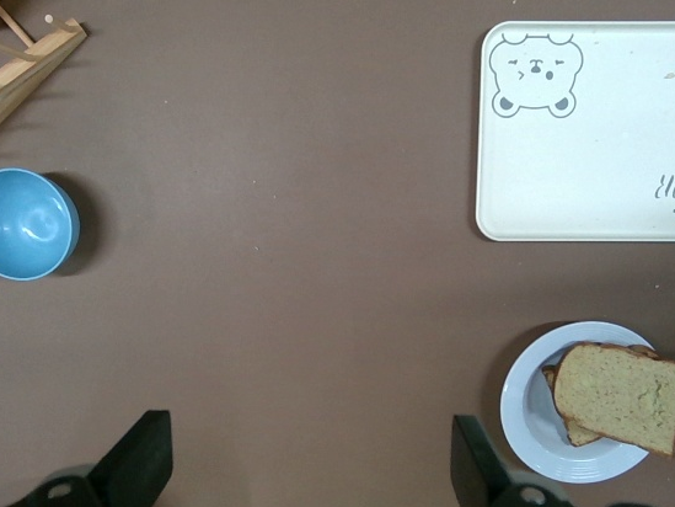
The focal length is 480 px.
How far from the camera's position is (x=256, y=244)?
0.625 m

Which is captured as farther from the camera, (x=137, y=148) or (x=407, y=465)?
(x=407, y=465)

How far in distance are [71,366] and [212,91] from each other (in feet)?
1.362

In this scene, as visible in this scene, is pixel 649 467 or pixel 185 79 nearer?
pixel 185 79

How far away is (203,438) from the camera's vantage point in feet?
2.153

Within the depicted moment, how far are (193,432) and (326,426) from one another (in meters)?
0.185

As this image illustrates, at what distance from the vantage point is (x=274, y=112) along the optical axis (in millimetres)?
606

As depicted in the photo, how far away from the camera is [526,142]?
1.972 ft

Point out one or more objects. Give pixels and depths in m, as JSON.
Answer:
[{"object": "plate", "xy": [529, 406], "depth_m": 0.622}]

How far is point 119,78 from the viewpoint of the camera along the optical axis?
1.985ft

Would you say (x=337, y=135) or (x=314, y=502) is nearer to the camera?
(x=337, y=135)

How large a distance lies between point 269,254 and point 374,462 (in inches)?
12.67

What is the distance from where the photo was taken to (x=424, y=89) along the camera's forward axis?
0.598 meters

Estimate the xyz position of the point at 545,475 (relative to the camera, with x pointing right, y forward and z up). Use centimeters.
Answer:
(27.4, 61.7, -29.3)

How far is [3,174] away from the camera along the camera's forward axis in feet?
1.900

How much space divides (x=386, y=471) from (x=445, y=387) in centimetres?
14.7

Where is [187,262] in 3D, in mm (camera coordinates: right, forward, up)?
(-198, 629, -12)

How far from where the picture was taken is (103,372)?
649 mm
